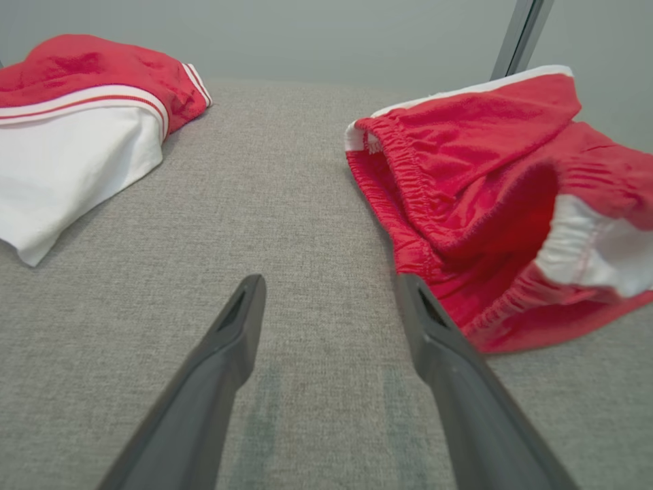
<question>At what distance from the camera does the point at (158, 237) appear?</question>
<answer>18.0cm.</answer>
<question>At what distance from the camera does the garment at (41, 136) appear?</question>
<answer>20.1cm.</answer>
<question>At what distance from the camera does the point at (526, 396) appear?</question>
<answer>12.8cm.</answer>
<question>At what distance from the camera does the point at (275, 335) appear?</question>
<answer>14.2cm.</answer>
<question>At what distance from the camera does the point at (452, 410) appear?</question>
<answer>6.5cm.</answer>
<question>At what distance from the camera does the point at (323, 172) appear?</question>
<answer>22.5cm.</answer>
